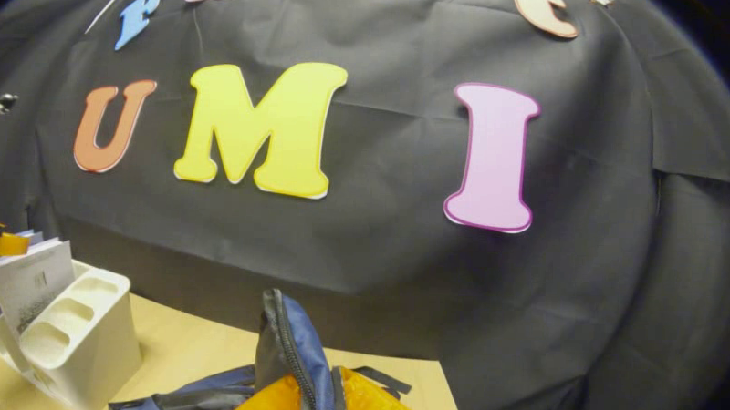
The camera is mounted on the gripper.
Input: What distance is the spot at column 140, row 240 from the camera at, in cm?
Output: 55.6
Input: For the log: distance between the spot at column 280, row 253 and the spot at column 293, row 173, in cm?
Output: 16.9
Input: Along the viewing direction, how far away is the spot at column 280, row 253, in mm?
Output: 530
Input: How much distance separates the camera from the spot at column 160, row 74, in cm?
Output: 56.7
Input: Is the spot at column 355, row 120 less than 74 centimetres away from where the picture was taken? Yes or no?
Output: yes
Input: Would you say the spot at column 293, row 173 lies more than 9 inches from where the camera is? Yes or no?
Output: yes
